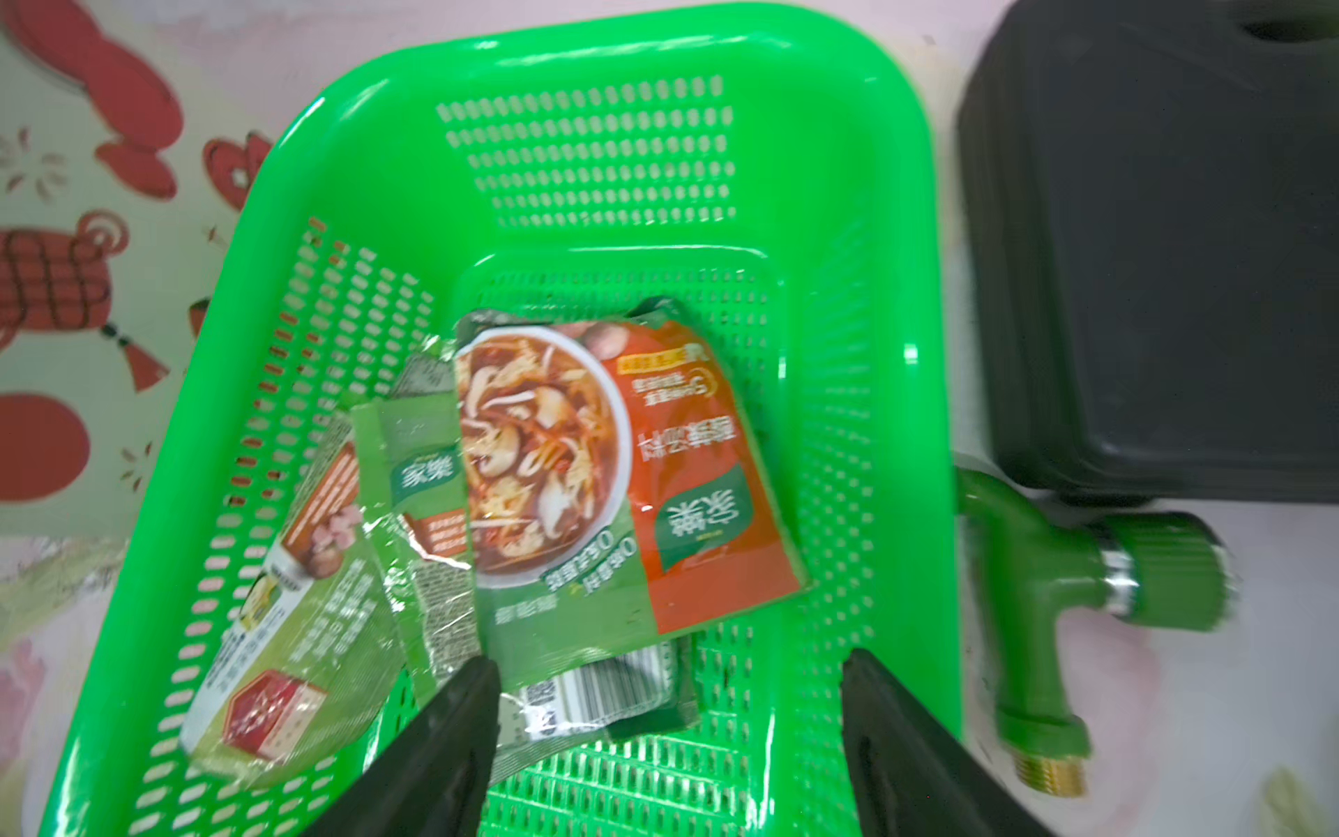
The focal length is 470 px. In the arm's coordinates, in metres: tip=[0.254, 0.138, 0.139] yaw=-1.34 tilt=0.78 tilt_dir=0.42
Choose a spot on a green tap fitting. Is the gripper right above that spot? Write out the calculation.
Green tap fitting: pixel (1050, 580)
Spot straight below the gripper: (709, 623)
Offset right in the picture ≈ 0.127 m
Offset up in the picture ≈ 0.016 m
Picture right, in the arm's axes = (cos(yaw), sin(yaw)) = (cos(-1.34), sin(-1.34)) = (0.229, -0.973)
Picture up, in the arm's axes = (-sin(yaw), cos(yaw)) = (0.973, 0.229)
Move = offset right × picture right + offset up × picture up = 0.127 × (0.229, -0.973) + 0.016 × (0.973, 0.229) = (0.045, -0.120) m
Target = tip + move = (0.254, 0.138) + (0.045, -0.120) = (0.299, 0.018) m
Distance to move = √(0.045² + (-0.120)²) = 0.128 m
Lined up (within 0.02 m)? 0.128 ≥ 0.02, so no
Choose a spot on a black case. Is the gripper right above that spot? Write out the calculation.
Black case: pixel (1159, 254)
Spot straight below the gripper: (709, 623)
Offset right in the picture ≈ 0.154 m
Offset up in the picture ≈ 0.113 m
Picture right, in the arm's axes = (cos(yaw), sin(yaw)) = (cos(-1.34), sin(-1.34)) = (0.229, -0.973)
Picture up, in the arm's axes = (-sin(yaw), cos(yaw)) = (0.973, 0.229)
Move = offset right × picture right + offset up × picture up = 0.154 × (0.229, -0.973) + 0.113 × (0.973, 0.229) = (0.145, -0.124) m
Target = tip + move = (0.254, 0.138) + (0.145, -0.124) = (0.399, 0.014) m
Distance to move = √(0.145² + (-0.124)²) = 0.191 m
Lined up (within 0.02 m)? 0.191 ≥ 0.02, so no
